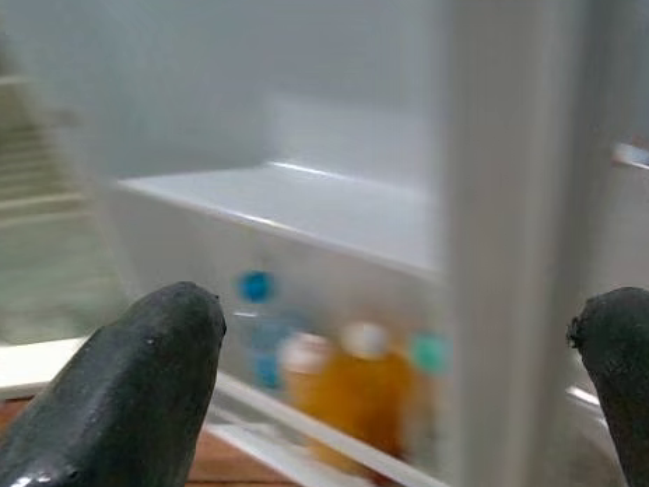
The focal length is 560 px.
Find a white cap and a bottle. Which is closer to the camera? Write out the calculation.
White cap: pixel (365, 340), depth ≈ 47.7 cm
Bottle: pixel (262, 326), depth ≈ 53.5 cm
Depths: 47.7 < 53.5
Closer: white cap
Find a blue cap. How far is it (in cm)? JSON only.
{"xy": [253, 284], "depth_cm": 50.4}
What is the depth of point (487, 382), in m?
0.344
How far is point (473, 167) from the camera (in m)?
0.251
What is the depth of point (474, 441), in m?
0.378
